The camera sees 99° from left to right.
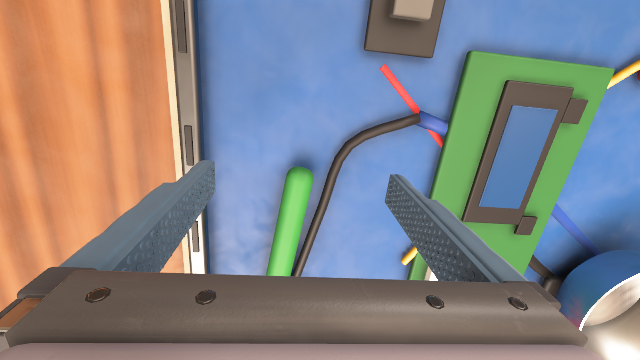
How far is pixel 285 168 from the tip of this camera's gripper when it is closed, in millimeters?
65

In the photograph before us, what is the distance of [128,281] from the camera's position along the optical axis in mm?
69

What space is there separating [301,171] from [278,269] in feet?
0.352

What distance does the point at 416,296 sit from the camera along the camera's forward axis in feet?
0.244

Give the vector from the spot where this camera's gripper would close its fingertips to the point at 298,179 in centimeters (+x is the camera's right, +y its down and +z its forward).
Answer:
(-0.7, -0.2, 4.2)

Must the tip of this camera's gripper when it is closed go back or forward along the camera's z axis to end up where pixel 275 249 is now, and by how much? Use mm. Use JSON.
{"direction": "forward", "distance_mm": 69}

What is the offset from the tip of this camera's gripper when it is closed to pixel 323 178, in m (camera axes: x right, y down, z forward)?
(0.015, -0.003, 0.066)

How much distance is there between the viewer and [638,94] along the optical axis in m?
0.268

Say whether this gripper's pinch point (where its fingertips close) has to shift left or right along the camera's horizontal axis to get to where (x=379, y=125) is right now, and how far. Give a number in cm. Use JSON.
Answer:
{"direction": "right", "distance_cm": 6.6}

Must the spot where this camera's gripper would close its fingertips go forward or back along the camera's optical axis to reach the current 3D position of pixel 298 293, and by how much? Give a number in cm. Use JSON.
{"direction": "back", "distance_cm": 13.7}

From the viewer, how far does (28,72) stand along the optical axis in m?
0.243

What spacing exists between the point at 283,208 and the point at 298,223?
0.83 inches

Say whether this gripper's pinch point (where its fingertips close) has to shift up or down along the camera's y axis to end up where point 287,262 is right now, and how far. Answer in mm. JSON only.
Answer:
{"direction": "down", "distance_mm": 82}

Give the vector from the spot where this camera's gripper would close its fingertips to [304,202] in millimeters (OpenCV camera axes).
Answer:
(-3, 19, 52)

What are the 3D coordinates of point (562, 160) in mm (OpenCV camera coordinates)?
(241, -19, 275)

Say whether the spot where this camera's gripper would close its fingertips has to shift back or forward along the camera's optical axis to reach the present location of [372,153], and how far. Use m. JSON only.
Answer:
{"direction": "forward", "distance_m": 0.061}

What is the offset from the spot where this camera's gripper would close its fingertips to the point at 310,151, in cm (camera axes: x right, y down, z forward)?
(0.3, -2.9, 5.5)

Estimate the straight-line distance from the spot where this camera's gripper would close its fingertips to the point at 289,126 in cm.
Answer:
7.0

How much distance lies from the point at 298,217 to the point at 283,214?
0.015m

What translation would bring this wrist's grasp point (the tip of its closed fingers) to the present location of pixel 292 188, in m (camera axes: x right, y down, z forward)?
(-0.013, 0.006, 0.044)
